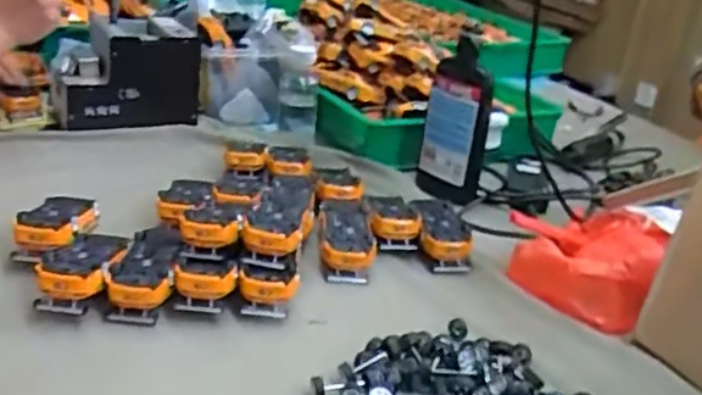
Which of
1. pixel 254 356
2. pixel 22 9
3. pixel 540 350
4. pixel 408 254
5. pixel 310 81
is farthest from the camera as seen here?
pixel 310 81

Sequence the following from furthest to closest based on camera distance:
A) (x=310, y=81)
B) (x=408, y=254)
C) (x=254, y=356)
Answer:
1. (x=310, y=81)
2. (x=408, y=254)
3. (x=254, y=356)

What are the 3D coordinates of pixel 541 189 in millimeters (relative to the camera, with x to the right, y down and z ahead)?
(244, -10, 929)

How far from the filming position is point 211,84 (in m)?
1.059

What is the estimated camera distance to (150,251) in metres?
0.677

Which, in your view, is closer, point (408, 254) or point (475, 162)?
point (408, 254)

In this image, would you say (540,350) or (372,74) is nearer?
(540,350)

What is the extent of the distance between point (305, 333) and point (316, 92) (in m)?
0.471

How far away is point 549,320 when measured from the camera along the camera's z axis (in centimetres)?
70.4

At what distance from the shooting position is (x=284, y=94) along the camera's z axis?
1.045 m

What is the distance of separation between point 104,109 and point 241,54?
20.9cm

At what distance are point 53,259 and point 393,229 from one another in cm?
34.0

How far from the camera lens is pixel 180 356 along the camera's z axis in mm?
605

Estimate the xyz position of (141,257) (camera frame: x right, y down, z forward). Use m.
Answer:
(-0.190, 0.055, 0.661)

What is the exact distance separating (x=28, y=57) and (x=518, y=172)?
724 mm

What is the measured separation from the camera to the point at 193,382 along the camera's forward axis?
22.60 inches

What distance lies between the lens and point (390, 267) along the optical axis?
2.509ft

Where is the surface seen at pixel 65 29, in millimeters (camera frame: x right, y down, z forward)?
(-461, -270, 1172)

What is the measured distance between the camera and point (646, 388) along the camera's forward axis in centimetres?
65.3

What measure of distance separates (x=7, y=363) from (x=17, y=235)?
12.9 centimetres

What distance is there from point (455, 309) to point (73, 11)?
86.0cm

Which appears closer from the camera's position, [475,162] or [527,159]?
[475,162]

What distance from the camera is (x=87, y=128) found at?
95.6 centimetres
